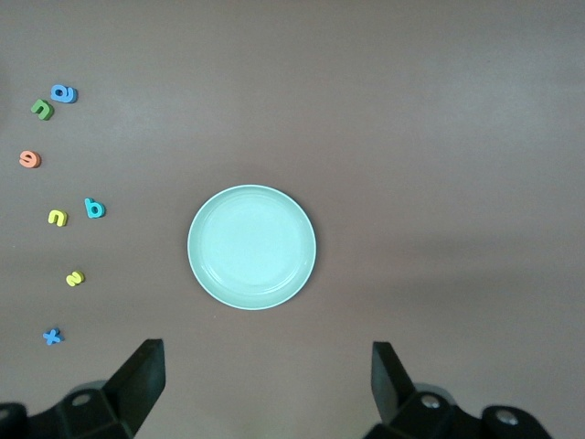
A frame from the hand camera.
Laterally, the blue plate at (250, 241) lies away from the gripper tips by 5.5 centimetres to the left.
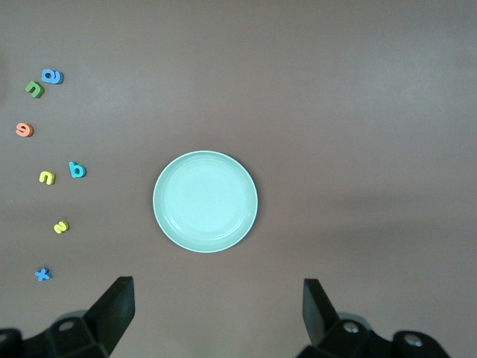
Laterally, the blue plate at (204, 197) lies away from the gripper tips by 5.5 centimetres to the left.
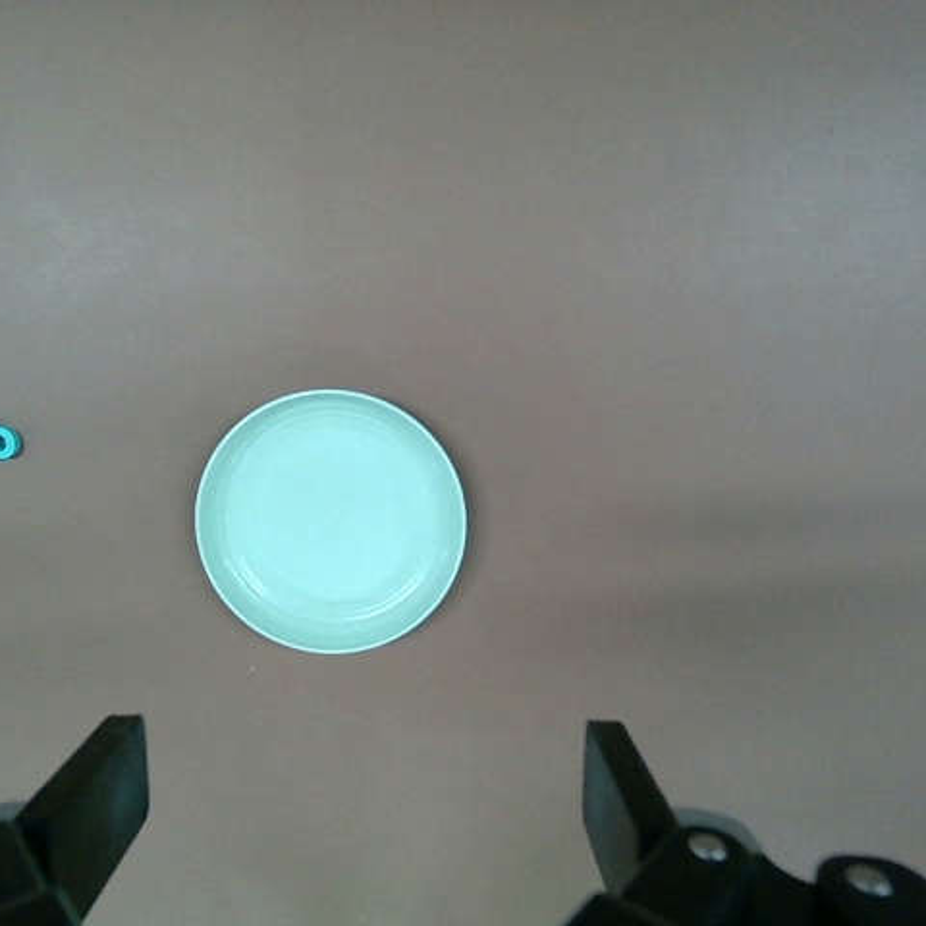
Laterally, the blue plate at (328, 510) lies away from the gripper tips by 5.5 centimetres to the left.
